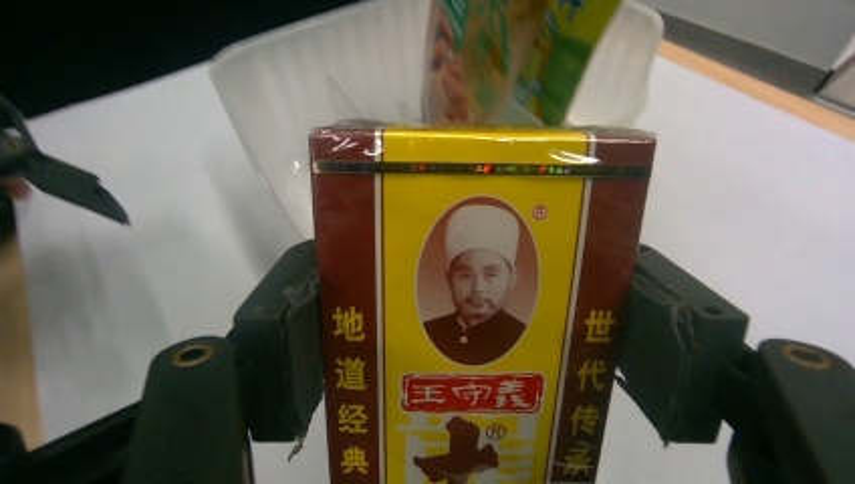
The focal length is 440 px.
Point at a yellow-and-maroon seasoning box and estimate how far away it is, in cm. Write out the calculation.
Pixel: (478, 218)
Edges: (321, 304), (626, 304)
Size in the image = 626 - 321 = 305 px
Actual size ≈ 5.6 cm
Distance = focal length · actual size / size in the image = 440 · 5.6 / 305 = 8.1 cm
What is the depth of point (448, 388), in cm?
8.5
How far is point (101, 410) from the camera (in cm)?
21.9
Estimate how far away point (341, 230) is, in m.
0.077
